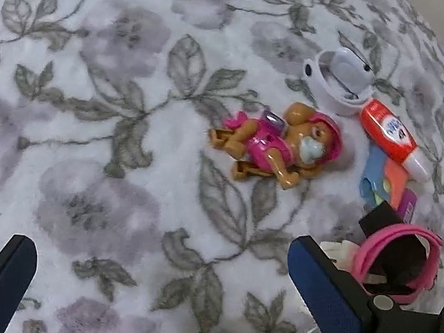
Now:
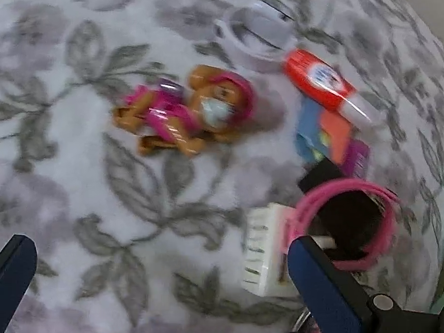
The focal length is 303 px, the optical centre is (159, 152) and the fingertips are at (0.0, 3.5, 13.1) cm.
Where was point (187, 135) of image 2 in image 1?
[284, 167]
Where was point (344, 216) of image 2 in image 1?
[396, 256]
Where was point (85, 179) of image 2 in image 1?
[178, 194]
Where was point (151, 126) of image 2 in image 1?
[251, 154]
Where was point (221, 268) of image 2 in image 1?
[287, 292]
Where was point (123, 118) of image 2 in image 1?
[226, 142]
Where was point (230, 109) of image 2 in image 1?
[322, 149]
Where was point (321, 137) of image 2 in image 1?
[383, 183]
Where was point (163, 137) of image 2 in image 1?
[258, 165]
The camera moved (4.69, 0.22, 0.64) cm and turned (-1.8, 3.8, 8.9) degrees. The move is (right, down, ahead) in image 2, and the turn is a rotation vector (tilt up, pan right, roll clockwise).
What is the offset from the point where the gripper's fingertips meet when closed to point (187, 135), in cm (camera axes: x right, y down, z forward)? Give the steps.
In image 1: (284, 167)
Lens distortion: too large to triangulate
Depth by eye ≈ 16.3 cm
Right of the camera = (x - centre x) * depth / focal length = (187 - 159) * 16.3 / 303 = 1.5 cm
Down from the camera = (y - centre y) * depth / focal length = (135 - 152) * 16.3 / 303 = -0.9 cm
From the fingertips = (right, down, depth) - fingertips = (1.5, -0.9, 16.3) - (0.0, 3.5, 13.1) = (1.5, -4.4, 3.2) cm
Between the fingers? no
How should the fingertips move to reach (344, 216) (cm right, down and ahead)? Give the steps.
In image 1: (396, 256)
Lens distortion: too large to triangulate
Depth by eye ≈ 13.7 cm
Right of the camera ≈ 9.8 cm
Down from the camera ≈ 3.4 cm
From the fingertips = (right, down, depth) - fingertips = (9.8, 3.4, 13.7) - (0.0, 3.5, 13.1) = (9.8, -0.1, 0.6) cm
Between the fingers? no
